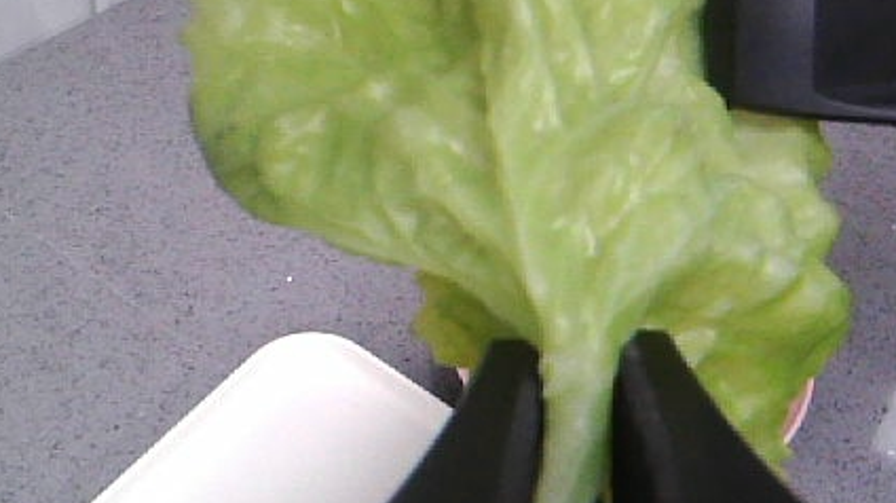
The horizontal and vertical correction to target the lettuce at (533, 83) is 0.004 meters left and 0.034 meters up.
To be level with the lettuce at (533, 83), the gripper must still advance 0.015 meters.
